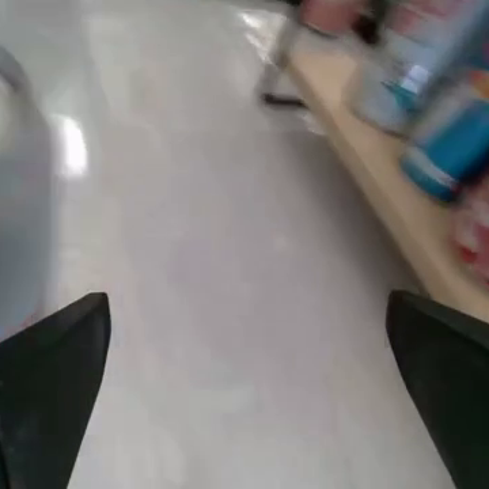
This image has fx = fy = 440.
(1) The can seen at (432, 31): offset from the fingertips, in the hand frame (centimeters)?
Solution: right 11.5, up 8.1 and forward 17.5
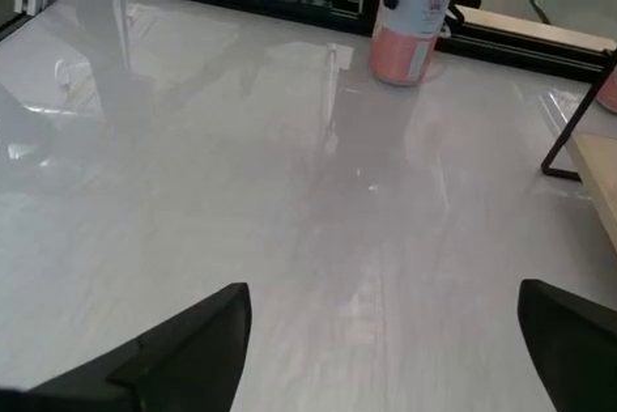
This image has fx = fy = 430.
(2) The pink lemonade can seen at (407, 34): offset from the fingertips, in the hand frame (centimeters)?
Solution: right 4.9, up 9.5 and forward 36.3
